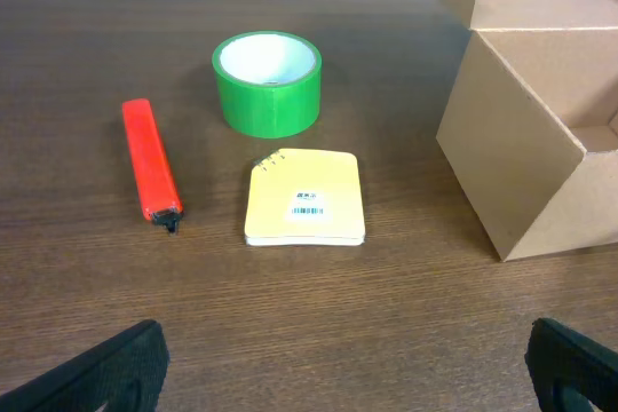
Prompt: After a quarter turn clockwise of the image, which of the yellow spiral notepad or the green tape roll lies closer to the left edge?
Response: The yellow spiral notepad.

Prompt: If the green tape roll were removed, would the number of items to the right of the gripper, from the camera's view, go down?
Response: No.

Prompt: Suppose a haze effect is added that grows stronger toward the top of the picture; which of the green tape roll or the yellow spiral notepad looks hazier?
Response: The green tape roll.

